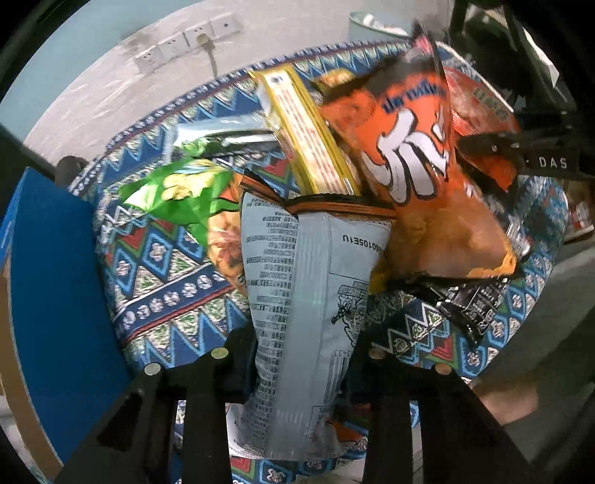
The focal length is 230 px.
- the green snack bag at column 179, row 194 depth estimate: 0.13 meters
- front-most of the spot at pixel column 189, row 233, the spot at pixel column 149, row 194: the spot at pixel column 149, row 194
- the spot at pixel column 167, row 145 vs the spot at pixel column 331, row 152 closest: the spot at pixel column 331, row 152
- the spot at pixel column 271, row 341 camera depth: 0.08 meters
